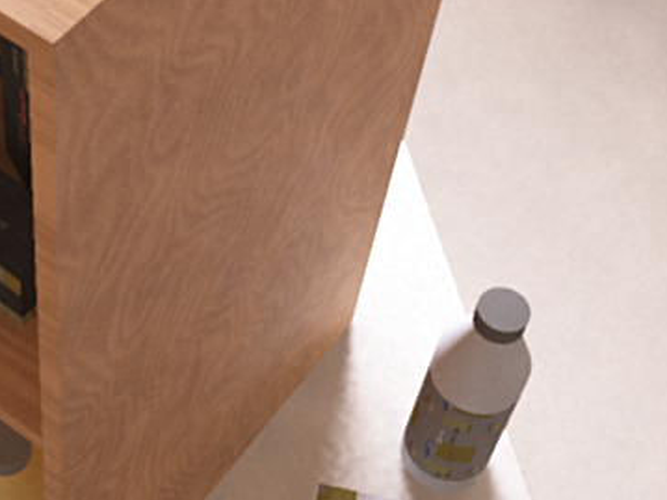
distance camera to the spot at pixel [36, 493]: 813 millimeters.
distance camera to the spot at pixel [43, 112]: 468 millimeters.
distance camera to the spot at pixel [21, 13]: 445 millimeters.
distance camera to the spot at pixel [398, 214]: 1095 millimeters.
distance camera to the spot at pixel [469, 430]: 904 millimeters.
distance camera to the spot at pixel [249, 391]: 889 millimeters.
camera depth of the spot at pixel [264, 199]: 709 millimeters.
